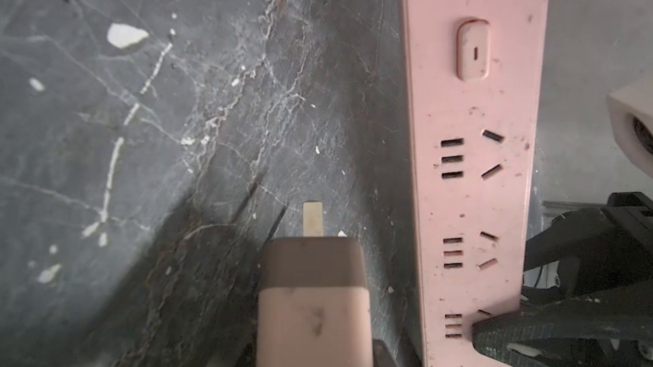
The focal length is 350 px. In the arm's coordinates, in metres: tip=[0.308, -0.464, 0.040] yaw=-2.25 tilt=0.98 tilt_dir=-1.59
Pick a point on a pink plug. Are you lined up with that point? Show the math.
Pink plug: at (314, 357)
Spot straight below the gripper: (260, 342)
Offset right in the image ≈ -0.017 m (measured parallel to the ground, though from here the point appears right of the landing spot)
Offset up in the image ≈ 0.012 m (measured parallel to the ground, though from here the point appears below the landing spot)
Image right, in the arm's axes = (cos(yaw), sin(yaw)) = (cos(-2.25), sin(-2.25)) = (-0.628, -0.778)
Image up, in the arm's axes = (-sin(yaw), cos(yaw)) = (0.778, -0.628)
Move = offset right * image right + offset up * image up = -0.017 * (-0.628, -0.778) + 0.012 * (0.778, -0.628) = (0.020, 0.006) m
New position = tip + move = (0.308, -0.464) + (0.020, 0.006) = (0.328, -0.458) m
Distance to move = sqrt(0.020^2 + 0.006^2) = 0.021 m
Lined up (within 0.02 m)? 0.021 >= 0.02, so no
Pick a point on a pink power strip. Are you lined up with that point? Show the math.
Pink power strip: at (475, 196)
Spot straight below the gripper: (260, 342)
Offset right in the image ≈ 0.063 m
Offset up in the image ≈ 0.043 m
Image right, in the arm's axes = (cos(yaw), sin(yaw)) = (cos(-2.25), sin(-2.25)) = (-0.628, -0.778)
Image up, in the arm's axes = (-sin(yaw), cos(yaw)) = (0.778, -0.628)
Move = offset right * image right + offset up * image up = 0.063 * (-0.628, -0.778) + 0.043 * (0.778, -0.628) = (-0.006, -0.076) m
New position = tip + move = (0.308, -0.464) + (-0.006, -0.076) = (0.302, -0.540) m
Distance to move = sqrt((-0.006)^2 + (-0.076)^2) = 0.076 m
Lined up (within 0.02 m)? 0.076 >= 0.02, so no
